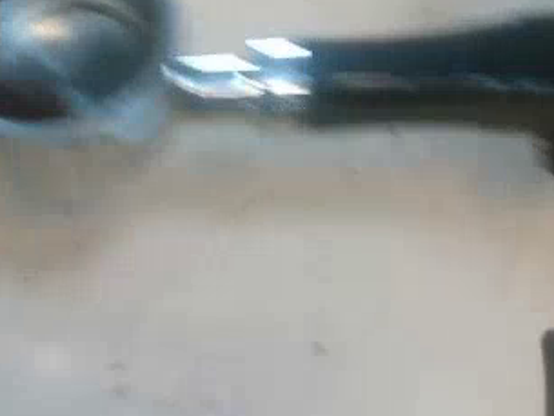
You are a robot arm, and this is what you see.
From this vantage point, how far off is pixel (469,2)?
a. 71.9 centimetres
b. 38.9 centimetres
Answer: b
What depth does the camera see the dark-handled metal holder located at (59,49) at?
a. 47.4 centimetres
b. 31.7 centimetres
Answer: b
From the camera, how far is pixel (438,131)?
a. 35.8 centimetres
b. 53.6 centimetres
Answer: a
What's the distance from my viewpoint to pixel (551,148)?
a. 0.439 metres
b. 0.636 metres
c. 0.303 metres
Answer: c
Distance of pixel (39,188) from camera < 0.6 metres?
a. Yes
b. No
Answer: a
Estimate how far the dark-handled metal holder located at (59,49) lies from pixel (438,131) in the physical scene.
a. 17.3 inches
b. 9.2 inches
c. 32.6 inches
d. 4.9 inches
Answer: d
